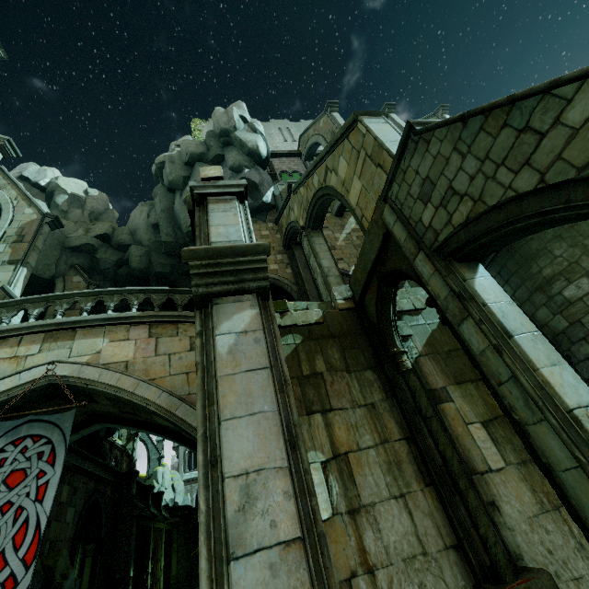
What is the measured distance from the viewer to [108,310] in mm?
9133

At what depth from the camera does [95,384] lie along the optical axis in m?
7.45

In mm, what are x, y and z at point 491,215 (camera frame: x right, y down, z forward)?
(2734, -1090, 4078)

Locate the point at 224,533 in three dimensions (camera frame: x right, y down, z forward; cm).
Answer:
(-48, 163, 200)

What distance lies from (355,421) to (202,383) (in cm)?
490

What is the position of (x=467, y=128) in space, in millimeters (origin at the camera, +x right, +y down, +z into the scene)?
(2490, -2384, 4227)

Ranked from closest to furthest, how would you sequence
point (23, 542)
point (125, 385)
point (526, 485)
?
point (23, 542) < point (526, 485) < point (125, 385)

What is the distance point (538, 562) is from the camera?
17.5 ft

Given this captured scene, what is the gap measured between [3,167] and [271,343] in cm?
2649

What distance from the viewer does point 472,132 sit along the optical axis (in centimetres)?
416

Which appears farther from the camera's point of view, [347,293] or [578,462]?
[347,293]

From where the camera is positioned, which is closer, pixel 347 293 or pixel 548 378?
pixel 548 378

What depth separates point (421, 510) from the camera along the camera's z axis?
567 centimetres

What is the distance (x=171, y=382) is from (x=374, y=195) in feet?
22.7

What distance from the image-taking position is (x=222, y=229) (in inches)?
172

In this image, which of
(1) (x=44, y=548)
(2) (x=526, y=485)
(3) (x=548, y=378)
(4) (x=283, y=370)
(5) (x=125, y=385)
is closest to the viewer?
(4) (x=283, y=370)

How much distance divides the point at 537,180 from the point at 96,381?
9.49 meters

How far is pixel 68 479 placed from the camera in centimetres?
1564

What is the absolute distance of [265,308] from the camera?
3.37 metres

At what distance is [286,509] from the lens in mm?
2068

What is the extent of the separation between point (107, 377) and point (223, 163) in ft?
58.3

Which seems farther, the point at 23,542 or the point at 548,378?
the point at 23,542

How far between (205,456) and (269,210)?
19.3m
